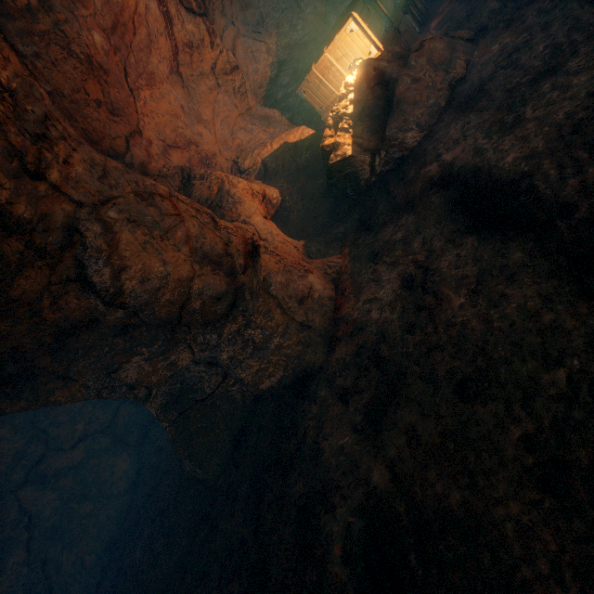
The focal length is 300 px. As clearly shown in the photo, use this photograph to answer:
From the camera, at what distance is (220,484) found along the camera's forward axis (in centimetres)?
459

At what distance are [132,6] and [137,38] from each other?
1.69 feet

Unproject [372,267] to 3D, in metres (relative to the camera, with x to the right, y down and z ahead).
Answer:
(1.06, -0.41, 4.16)

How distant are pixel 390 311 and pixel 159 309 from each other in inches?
109

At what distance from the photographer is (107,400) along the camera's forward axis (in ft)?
34.0

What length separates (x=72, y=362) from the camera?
4418 mm

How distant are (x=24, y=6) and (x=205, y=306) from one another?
384cm

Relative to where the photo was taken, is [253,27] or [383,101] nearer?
[383,101]

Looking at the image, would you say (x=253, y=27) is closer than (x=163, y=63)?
No

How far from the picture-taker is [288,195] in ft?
21.9

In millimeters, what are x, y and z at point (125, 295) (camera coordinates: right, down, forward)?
(-1919, -16, 3328)

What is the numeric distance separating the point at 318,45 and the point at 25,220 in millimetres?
9602

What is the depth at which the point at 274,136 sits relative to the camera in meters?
8.41

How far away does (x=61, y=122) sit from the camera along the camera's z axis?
2.88 metres

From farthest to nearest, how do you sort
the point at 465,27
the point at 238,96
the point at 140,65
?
the point at 238,96 → the point at 465,27 → the point at 140,65

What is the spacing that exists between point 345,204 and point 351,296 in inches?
113

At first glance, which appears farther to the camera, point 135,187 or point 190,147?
point 190,147

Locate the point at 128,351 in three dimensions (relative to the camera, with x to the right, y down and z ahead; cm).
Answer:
(-259, 84, 457)

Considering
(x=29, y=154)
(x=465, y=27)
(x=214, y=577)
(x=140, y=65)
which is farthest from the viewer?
(x=465, y=27)

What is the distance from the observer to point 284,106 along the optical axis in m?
9.33

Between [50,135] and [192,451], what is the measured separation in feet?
15.3

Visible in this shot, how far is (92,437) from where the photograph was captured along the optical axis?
29.3 ft

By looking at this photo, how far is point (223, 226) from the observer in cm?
415
